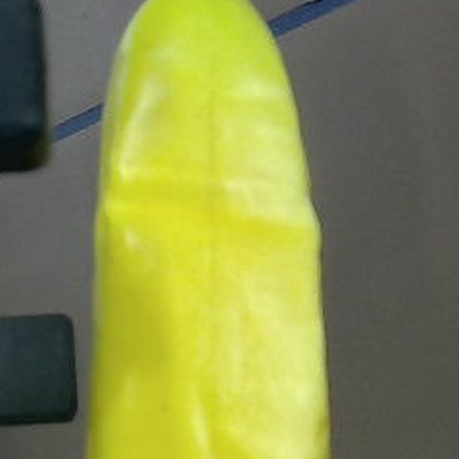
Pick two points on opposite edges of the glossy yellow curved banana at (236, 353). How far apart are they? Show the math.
Actual size: about 3.1 cm
Edge pixels: (95, 353), (323, 353)
Size in pixels = 323 - 95 = 228 px
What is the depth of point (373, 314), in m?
0.35
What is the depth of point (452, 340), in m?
0.32
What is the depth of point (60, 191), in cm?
51.9
